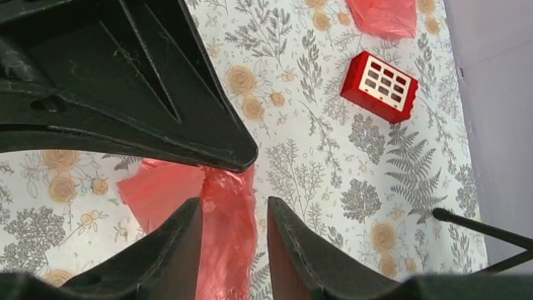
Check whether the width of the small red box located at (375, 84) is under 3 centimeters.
no
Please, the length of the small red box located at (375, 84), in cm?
~10 centimeters
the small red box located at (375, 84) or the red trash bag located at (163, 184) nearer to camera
the red trash bag
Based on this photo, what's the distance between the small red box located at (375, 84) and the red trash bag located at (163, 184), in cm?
~32 centimeters
